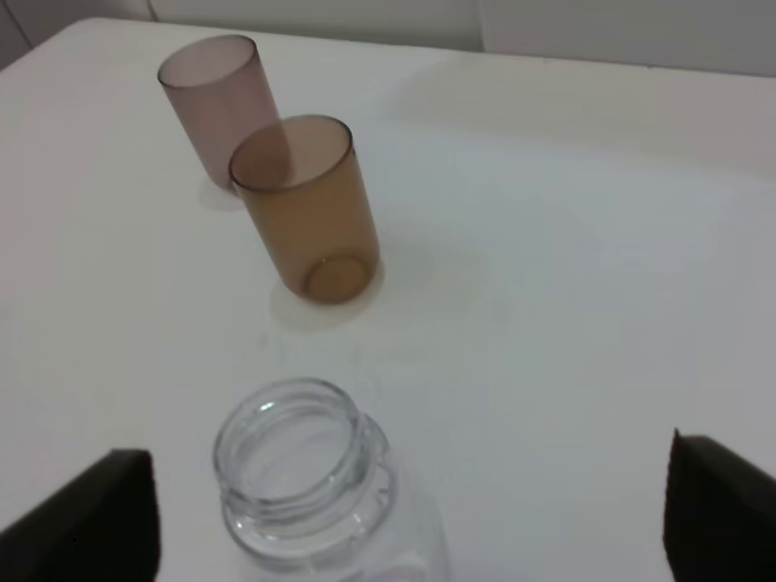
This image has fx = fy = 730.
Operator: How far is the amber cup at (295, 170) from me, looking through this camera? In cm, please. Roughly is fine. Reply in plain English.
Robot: Relative to the camera, the amber cup at (295, 170) sits at a depth of 42 cm.
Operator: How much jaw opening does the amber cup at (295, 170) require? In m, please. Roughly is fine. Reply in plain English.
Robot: A gripper closing on the amber cup at (295, 170) needs an opening of about 0.06 m.
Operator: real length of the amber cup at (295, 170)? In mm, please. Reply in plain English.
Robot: Along its longest axis, the amber cup at (295, 170) measures 106 mm.
